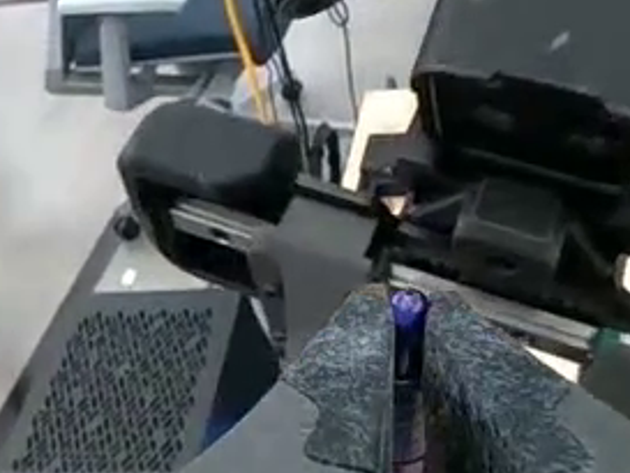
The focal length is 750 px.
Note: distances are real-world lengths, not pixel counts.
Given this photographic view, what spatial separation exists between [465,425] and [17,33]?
3.242 metres

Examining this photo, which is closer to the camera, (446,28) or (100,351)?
(446,28)

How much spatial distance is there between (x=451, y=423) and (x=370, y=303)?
24 mm

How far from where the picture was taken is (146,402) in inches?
33.82

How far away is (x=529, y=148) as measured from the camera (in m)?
0.147

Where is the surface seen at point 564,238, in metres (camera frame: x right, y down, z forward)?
(0.053, 0.000, 0.158)

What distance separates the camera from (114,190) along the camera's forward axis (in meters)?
2.108

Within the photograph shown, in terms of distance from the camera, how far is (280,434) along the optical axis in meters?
0.065

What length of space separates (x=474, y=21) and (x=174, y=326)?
2.734 feet

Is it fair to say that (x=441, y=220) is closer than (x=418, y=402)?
No

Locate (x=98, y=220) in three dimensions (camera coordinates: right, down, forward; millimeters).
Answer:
(-583, -45, 2038)

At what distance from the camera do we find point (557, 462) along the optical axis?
2.35 inches

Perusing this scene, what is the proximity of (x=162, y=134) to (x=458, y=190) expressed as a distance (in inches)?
2.79

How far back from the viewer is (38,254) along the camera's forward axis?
6.547ft

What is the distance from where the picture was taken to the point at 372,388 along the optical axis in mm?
74

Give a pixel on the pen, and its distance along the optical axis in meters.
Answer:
(407, 312), 0.098 meters

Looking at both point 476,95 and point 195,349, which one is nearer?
point 476,95

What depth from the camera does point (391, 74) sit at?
7.107ft
